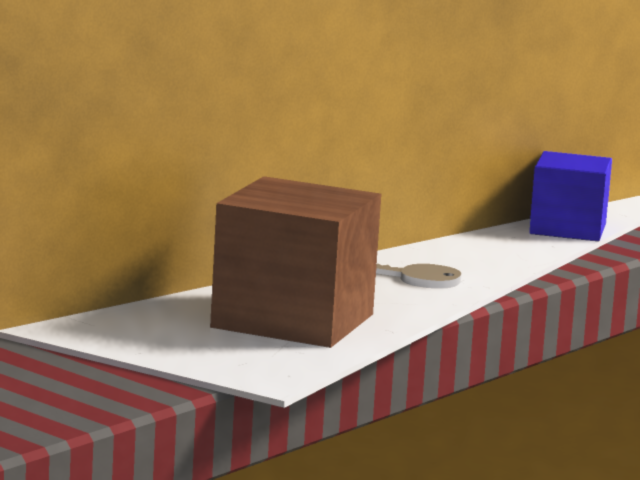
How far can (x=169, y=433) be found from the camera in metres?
0.756

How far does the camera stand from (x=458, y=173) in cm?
95.0

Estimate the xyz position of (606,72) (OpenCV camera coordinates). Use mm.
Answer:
(111, -65, 998)

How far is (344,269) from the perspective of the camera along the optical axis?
81.6 cm

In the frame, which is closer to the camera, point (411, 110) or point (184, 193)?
point (184, 193)

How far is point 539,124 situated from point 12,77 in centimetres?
25.7

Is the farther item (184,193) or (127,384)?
(184,193)

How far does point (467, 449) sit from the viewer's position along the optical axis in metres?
3.441

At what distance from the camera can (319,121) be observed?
0.892 metres

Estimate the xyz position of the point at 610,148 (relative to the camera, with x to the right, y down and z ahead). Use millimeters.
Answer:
(114, -36, 1011)

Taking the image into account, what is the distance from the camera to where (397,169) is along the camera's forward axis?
92.6cm

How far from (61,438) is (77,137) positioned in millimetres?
126

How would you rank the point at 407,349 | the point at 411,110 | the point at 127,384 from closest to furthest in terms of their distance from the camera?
the point at 127,384 → the point at 407,349 → the point at 411,110

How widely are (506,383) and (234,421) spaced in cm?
296.2

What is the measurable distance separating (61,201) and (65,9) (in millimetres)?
62

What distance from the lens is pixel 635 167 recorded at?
40.36 inches

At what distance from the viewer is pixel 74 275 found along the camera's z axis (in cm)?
82.9
